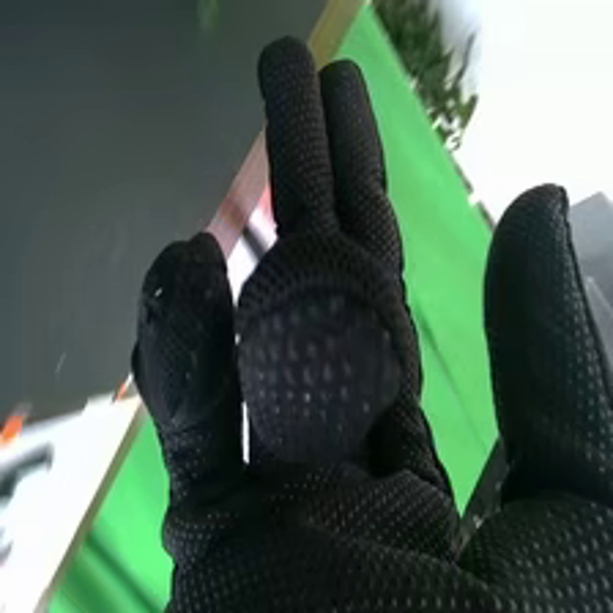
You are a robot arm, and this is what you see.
In this image, the depth of pixel [395, 105] is roughly 117.5 cm.
In terms of distance to the camera, between pixel [69, 431] and pixel [441, 351] the larger belongs to pixel [441, 351].
As far as I can tell, pixel [58, 472] is 25.5 cm from the camera.
The range from the camera to pixel [463, 395] is 113.3 cm.
The image puts pixel [406, 192] at a depth of 115.8 cm.
